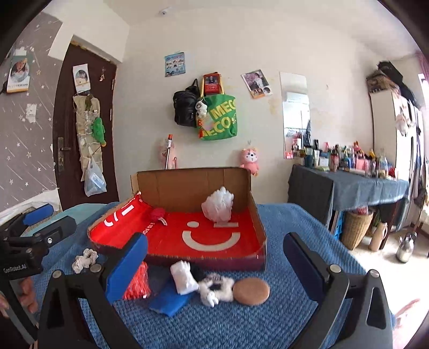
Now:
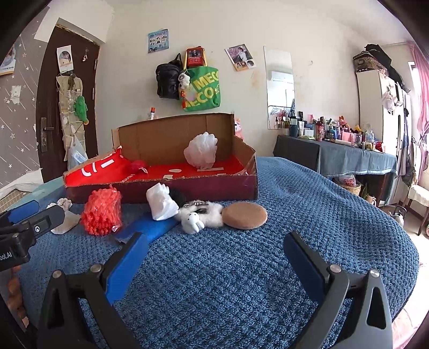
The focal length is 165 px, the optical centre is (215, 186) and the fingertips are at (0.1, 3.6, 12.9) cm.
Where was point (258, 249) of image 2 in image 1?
[256, 323]
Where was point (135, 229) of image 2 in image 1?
[164, 300]
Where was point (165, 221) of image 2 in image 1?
[187, 294]
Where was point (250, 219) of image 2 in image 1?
[255, 298]
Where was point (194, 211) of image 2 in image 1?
[210, 286]
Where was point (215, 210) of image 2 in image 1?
[228, 286]
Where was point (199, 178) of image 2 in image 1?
[216, 259]
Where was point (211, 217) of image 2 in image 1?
[224, 294]
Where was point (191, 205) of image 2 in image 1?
[209, 281]
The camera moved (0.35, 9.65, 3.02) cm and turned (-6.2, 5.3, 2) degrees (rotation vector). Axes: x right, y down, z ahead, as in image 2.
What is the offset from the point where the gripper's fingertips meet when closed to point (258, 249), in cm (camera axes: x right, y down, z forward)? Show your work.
In image 1: (256, 323)
Lens distortion: too large to triangulate
Estimated depth ≈ 14.2 cm
Right of the camera ≈ 4.0 cm
Down from the camera ≈ 5.9 cm
Offset = (right, down, depth) - fingertips = (4.0, 5.9, 14.2) - (0.1, 3.6, 12.9) = (3.9, 2.3, 1.3) cm
Between the fingers? no
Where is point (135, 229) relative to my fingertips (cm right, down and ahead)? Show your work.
In image 1: (164, 300)
Lens distortion: too large to triangulate
Estimated depth ≈ 16.1 cm
Right of the camera ≈ -8.7 cm
Down from the camera ≈ 4.7 cm
Offset = (right, down, depth) - fingertips = (-8.7, 4.7, 16.1) - (0.1, 3.6, 12.9) = (-8.8, 1.1, 3.2) cm
Between the fingers? no
